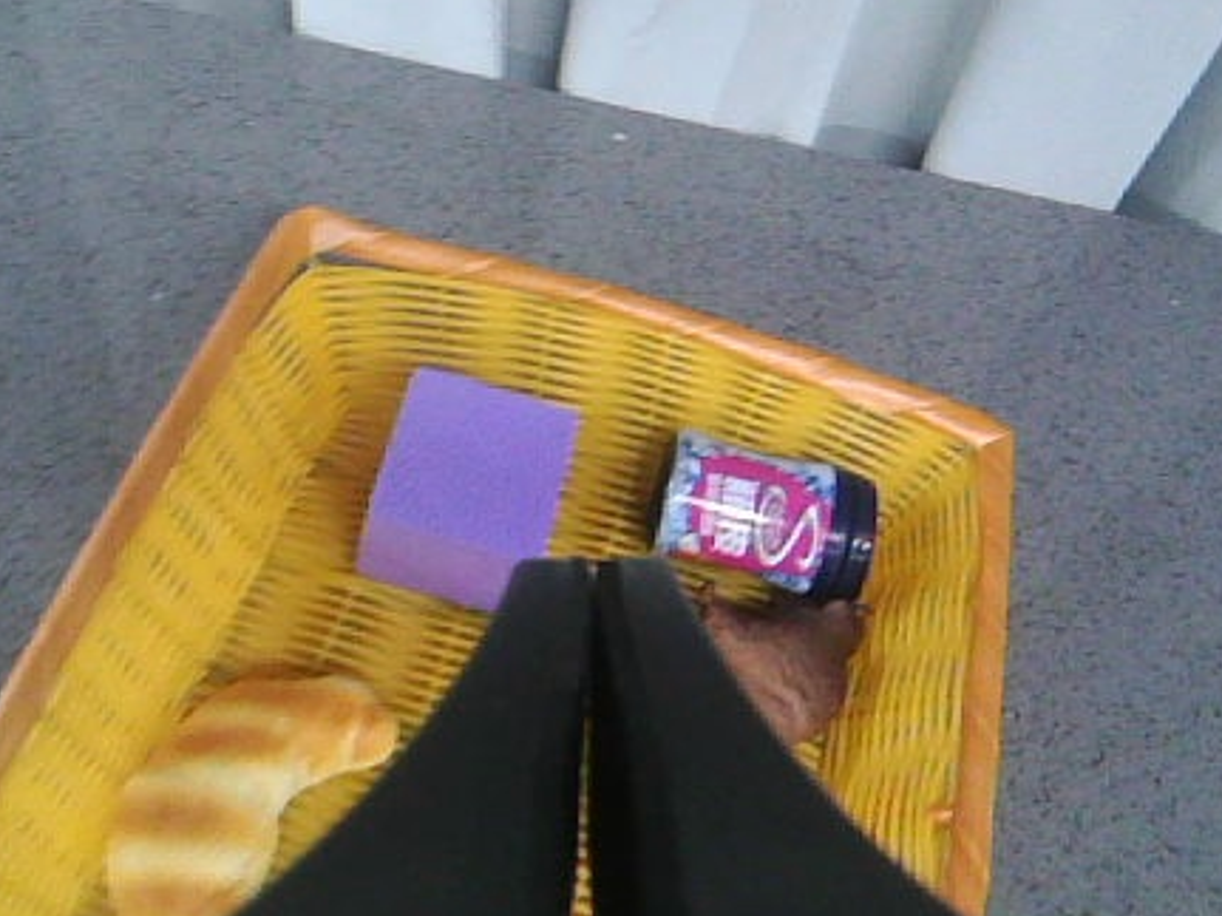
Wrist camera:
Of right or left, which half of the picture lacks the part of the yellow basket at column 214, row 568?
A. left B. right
B.
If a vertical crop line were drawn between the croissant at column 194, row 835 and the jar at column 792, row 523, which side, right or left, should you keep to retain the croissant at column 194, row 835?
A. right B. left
B.
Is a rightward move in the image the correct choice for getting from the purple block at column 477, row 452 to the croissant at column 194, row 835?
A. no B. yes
A.
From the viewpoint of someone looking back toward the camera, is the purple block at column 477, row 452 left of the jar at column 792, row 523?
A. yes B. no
B.
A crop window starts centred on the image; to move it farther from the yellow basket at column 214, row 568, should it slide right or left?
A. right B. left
A.
